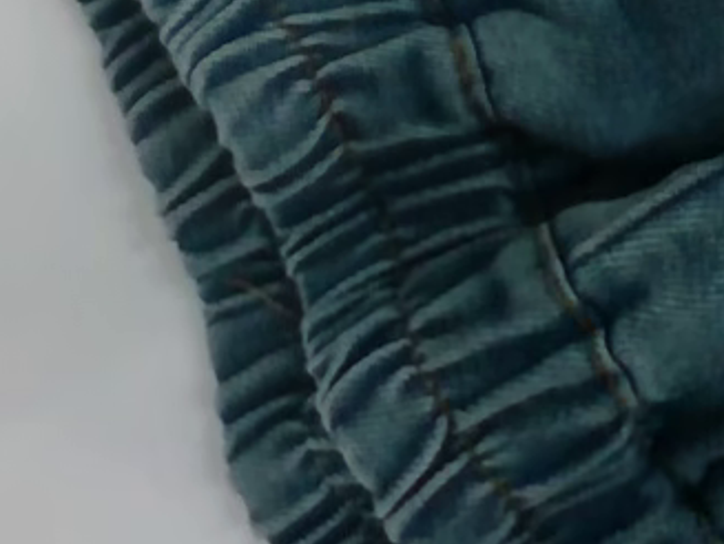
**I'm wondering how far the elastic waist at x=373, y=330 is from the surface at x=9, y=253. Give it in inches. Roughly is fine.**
Looks like 3 inches.

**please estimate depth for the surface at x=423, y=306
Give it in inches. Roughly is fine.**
Around 8 inches.

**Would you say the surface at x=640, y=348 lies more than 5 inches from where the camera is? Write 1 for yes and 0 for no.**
1

